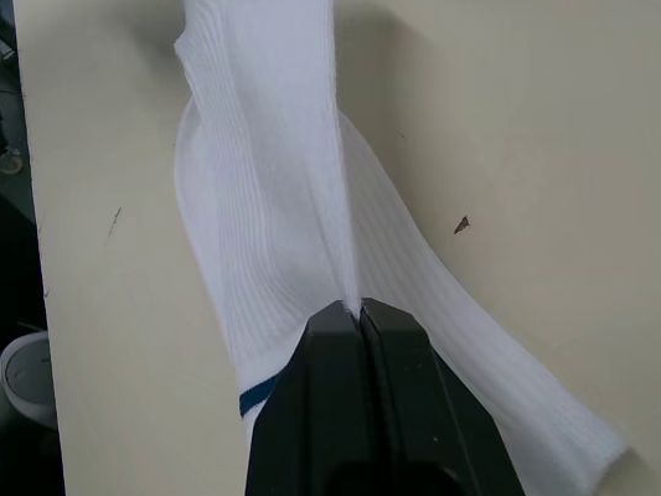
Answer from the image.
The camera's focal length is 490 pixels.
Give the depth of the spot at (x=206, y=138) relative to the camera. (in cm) Roughly 19.7 cm from the viewpoint.
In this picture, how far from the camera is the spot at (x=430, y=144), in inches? The spot at (x=430, y=144) sits about 7.0 in away.
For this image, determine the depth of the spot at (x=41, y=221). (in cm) Depth: 23.9 cm.
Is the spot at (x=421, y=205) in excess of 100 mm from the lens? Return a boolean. True
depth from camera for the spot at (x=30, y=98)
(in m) Approximately 0.301 m.
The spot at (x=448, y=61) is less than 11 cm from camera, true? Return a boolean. False
